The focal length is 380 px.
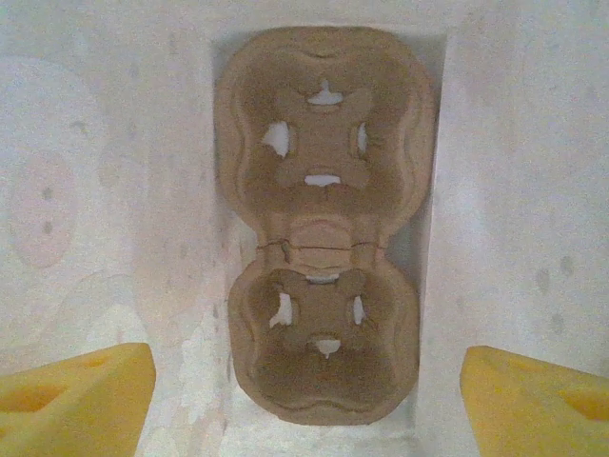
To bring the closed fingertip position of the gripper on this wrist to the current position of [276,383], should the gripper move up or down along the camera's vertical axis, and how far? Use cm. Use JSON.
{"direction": "down", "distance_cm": 6.1}

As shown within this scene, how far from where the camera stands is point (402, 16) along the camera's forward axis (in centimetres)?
15.4

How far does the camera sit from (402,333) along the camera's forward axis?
0.207 metres

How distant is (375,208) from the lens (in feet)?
0.673

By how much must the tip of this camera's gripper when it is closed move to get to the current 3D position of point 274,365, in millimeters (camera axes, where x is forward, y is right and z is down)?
(140, -19, 52)

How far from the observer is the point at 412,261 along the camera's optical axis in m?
0.210

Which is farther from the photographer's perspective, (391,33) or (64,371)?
(391,33)

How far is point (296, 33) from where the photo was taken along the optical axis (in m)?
0.171

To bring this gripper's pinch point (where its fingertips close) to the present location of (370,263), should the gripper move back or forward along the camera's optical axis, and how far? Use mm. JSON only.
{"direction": "forward", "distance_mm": 112}

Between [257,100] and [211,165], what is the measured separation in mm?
43

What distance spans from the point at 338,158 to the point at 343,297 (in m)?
0.093

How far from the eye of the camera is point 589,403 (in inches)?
2.77

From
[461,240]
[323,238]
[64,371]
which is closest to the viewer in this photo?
[64,371]

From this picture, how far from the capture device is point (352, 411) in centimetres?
21.8

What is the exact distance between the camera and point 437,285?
0.179m

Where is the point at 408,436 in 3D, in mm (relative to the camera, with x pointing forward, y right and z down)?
(216, 62, 121)

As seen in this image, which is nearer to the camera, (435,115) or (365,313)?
(435,115)

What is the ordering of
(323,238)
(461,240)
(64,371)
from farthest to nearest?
(323,238) > (461,240) > (64,371)

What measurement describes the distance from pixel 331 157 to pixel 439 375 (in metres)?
0.134

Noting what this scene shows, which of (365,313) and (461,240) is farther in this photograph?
(365,313)

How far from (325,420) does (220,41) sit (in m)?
0.213

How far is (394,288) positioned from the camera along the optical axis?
0.203 meters

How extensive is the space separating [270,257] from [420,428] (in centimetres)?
12.6

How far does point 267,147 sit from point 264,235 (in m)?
0.052

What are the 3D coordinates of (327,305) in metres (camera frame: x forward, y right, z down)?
(0.255, 0.017, 0.052)

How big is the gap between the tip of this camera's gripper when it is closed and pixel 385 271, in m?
0.118

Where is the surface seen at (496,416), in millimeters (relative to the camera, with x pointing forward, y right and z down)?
(79, 41, 40)
